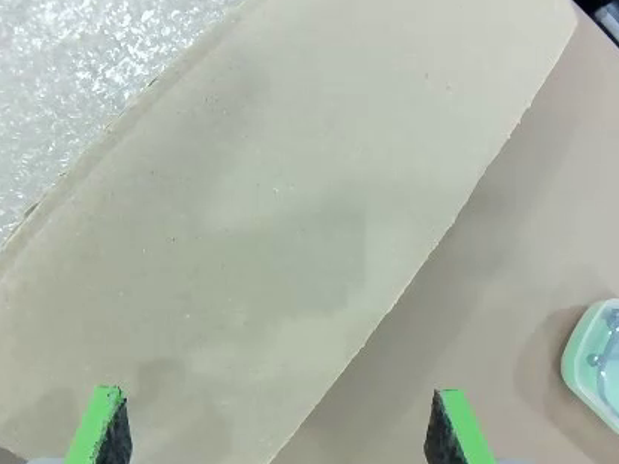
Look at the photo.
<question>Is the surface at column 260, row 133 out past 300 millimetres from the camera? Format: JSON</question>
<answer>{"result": false}</answer>
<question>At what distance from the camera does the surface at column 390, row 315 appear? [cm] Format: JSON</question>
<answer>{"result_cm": 25.4}</answer>
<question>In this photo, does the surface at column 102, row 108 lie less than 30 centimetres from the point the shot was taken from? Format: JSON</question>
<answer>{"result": true}</answer>
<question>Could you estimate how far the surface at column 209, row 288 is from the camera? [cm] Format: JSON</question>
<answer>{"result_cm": 16.6}</answer>
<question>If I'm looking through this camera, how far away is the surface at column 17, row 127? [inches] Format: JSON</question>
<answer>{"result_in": 8.6}</answer>
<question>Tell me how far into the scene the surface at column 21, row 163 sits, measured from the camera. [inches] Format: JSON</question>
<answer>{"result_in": 8.5}</answer>
